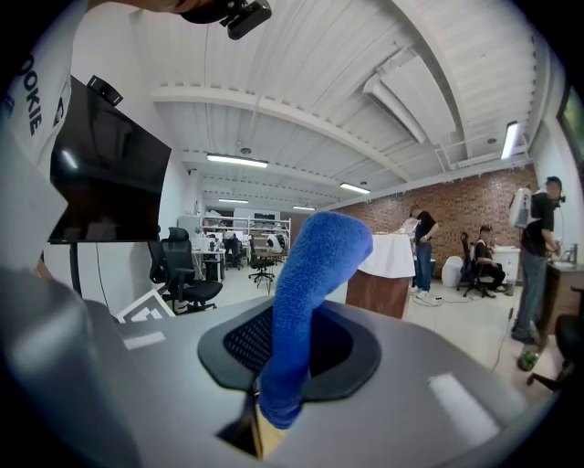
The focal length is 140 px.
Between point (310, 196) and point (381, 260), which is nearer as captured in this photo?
point (381, 260)

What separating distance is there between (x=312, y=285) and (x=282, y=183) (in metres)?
4.432

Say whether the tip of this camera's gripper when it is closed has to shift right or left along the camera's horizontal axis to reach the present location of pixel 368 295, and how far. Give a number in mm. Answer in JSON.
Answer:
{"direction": "right", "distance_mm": 466}

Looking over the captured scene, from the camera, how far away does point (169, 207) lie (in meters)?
2.086

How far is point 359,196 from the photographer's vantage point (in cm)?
460.0

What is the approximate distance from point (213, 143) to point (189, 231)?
1870mm

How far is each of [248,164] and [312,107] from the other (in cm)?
147.6

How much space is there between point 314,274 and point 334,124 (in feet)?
8.359

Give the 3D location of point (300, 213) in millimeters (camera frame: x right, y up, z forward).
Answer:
(271, 654, 5113)

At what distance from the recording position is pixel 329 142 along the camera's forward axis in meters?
2.273

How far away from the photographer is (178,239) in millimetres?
1388

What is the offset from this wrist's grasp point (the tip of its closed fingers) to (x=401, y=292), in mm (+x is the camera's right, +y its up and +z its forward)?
(608, -289, 512)

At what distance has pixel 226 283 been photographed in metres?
2.690

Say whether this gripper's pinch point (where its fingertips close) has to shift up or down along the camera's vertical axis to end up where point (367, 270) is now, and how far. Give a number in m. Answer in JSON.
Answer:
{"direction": "down", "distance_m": 0.173}

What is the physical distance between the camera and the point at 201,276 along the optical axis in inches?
94.05

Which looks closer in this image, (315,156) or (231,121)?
(231,121)

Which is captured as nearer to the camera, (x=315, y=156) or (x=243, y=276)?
(x=315, y=156)

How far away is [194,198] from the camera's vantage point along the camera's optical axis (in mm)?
3126

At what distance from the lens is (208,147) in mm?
2336

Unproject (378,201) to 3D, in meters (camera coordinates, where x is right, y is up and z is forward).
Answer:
(2.728, 0.944, 3.984)

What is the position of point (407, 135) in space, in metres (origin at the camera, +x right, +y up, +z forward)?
(1.987, 1.659, 1.702)

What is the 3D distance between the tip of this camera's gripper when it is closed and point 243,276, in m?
3.596

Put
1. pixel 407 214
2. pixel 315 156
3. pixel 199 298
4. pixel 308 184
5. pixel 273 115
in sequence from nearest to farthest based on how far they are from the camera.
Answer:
pixel 199 298, pixel 273 115, pixel 315 156, pixel 407 214, pixel 308 184

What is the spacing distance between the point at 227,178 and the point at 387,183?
478.4cm

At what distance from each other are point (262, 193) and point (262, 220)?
3.020 ft

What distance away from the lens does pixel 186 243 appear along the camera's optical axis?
152.8 cm

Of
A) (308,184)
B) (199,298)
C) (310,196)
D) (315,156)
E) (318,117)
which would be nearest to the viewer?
(199,298)
